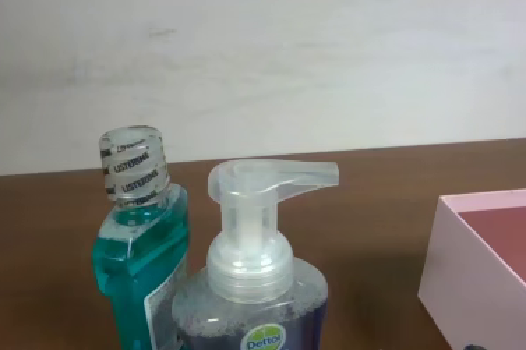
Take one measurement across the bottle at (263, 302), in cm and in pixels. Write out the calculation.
Real size ≈ 7.4 cm
Edges: (178, 294), (324, 308)
Size in pixels = √((324 - 178)² + (308 - 294)²) = 147 px
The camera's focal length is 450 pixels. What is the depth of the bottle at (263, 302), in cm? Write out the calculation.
Distance from the camera = focal length · real size / size in pixels = 450 · 7.4 / 147 = 22.7 cm
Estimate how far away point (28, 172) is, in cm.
61.4
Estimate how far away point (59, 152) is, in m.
0.604
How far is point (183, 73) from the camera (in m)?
0.566
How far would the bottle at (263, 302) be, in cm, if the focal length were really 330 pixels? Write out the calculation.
Distance from the camera = focal length · real size / size in pixels = 330 · 7.4 / 147 = 16.6 cm
